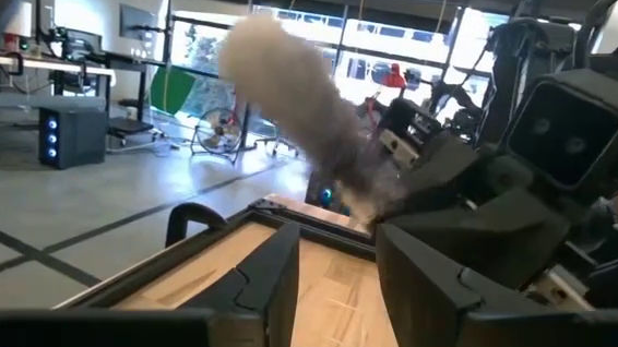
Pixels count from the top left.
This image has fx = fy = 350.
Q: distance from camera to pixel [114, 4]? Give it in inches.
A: The estimated depth of pixel [114, 4] from the camera is 153.1in.
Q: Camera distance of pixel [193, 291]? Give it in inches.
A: Pixel [193, 291] has a depth from the camera of 17.7in.
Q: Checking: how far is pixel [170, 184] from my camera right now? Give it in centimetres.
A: Pixel [170, 184] appears at a camera distance of 311.0cm.
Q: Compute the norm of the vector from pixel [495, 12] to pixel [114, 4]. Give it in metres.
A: Pixel [495, 12] and pixel [114, 4] sit about 4.016m from each other.
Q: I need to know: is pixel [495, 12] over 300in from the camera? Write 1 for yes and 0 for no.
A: 0
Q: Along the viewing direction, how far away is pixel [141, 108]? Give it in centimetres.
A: The depth of pixel [141, 108] is 432.3cm.
